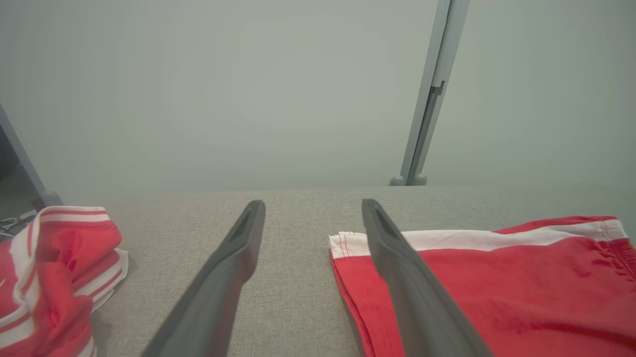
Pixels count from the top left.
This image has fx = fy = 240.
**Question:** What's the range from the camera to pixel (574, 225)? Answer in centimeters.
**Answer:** 25.9 centimeters

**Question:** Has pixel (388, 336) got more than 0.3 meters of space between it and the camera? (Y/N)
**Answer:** N

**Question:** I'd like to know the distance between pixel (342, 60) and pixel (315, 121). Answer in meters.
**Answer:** 0.149 meters

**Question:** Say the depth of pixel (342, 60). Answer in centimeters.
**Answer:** 54.9 centimeters

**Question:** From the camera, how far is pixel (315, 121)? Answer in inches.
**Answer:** 24.0 inches

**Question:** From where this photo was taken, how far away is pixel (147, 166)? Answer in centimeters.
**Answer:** 61.1 centimeters

